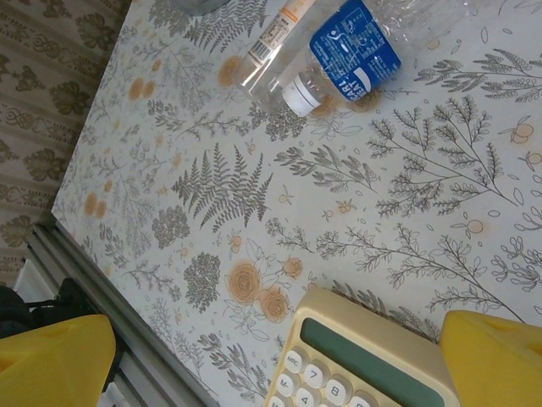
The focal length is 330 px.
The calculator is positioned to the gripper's right.
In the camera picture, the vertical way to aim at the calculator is down.
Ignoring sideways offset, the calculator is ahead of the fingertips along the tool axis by ninety-two millimetres.
